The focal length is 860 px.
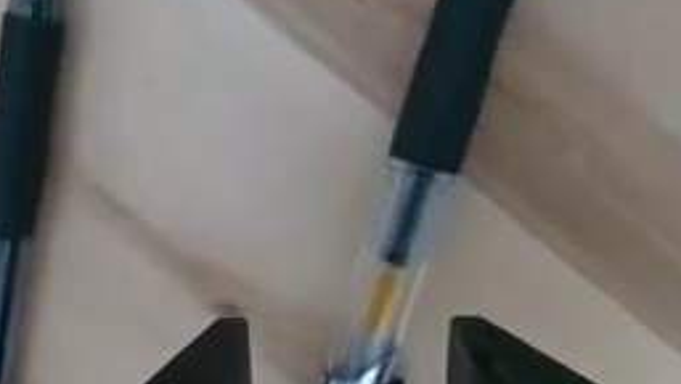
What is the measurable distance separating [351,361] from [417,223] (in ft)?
0.09

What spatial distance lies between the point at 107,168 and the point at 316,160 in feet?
0.13

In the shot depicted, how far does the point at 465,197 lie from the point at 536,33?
0.093 feet

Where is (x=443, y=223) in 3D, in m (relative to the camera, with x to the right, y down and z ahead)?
(0.017, 0.005, 0.144)

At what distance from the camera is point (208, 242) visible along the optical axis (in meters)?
0.15

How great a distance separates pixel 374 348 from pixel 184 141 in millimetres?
49

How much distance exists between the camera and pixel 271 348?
152 millimetres

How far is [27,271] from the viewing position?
0.15 metres

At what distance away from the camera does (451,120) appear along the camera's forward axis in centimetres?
13.5

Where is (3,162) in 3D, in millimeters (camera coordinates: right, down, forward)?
(-60, -5, 148)

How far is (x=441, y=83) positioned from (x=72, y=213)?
0.07 metres

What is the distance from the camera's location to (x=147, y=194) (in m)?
0.15

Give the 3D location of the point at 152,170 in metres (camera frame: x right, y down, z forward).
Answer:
(-0.034, -0.004, 0.151)

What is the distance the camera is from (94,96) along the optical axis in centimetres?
15.1

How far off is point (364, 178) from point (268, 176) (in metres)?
0.02

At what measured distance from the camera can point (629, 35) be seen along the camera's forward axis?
137 mm

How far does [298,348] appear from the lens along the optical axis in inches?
5.95

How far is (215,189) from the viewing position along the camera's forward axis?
150mm
